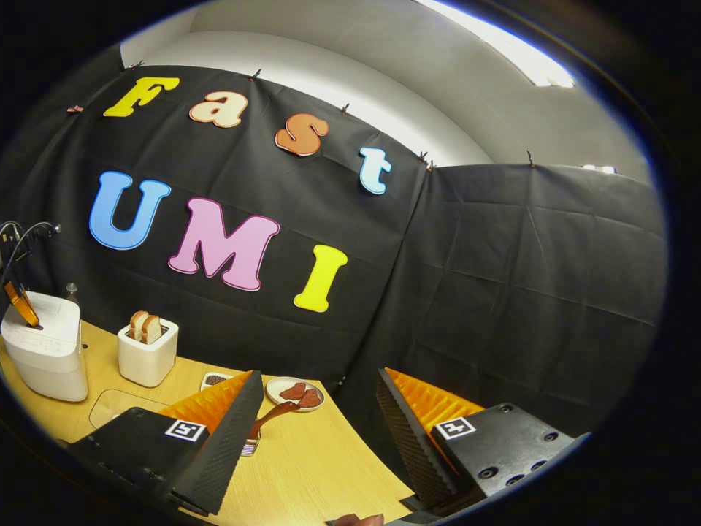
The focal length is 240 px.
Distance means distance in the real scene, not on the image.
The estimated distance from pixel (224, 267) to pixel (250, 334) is 12.2 inches.
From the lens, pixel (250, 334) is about 31.7 inches away.
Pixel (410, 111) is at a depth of 56.9 inches.
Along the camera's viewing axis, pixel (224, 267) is 29.7 inches out.
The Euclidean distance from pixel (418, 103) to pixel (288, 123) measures 57.0 inches.
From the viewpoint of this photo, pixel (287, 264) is 34.3 inches away.
